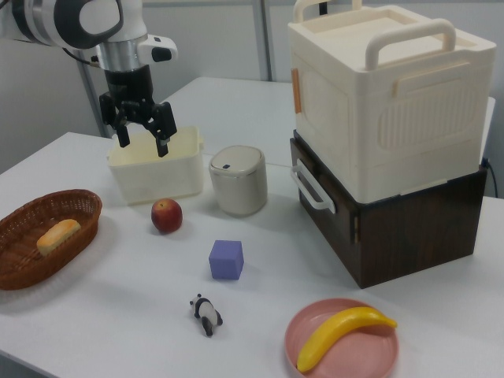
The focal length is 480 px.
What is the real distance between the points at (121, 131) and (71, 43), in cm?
24.8
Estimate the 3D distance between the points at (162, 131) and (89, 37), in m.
0.21
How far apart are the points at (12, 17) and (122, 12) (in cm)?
15.4
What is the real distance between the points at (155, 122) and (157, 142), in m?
0.04
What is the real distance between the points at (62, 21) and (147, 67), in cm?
18.8
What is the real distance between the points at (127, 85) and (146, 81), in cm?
3.5
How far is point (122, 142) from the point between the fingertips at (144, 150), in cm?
4.6
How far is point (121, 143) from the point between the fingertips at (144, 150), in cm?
4.6
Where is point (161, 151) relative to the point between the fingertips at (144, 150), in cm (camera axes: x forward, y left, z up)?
-3.5, -3.8, -0.6
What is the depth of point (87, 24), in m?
0.66
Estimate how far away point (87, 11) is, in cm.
65.5
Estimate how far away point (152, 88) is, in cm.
83.2
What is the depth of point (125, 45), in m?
0.75
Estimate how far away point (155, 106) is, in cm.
82.1
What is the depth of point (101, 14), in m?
0.67
